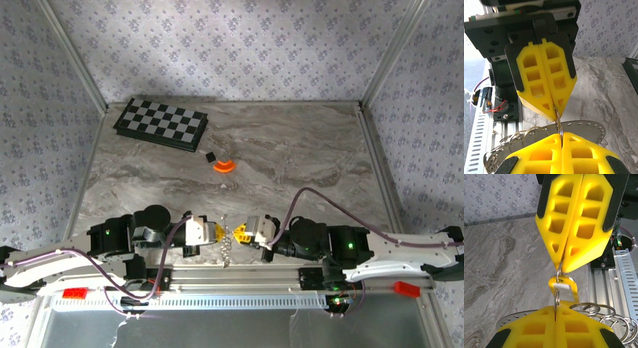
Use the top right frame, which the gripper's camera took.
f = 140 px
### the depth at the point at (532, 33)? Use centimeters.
11.7 centimeters

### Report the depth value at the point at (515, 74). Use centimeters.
11.0 centimeters

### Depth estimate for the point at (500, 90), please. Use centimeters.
41.8 centimeters

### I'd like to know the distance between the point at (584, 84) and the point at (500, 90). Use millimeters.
325 millimeters

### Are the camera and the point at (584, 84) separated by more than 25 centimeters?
yes

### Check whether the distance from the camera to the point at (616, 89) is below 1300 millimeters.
yes

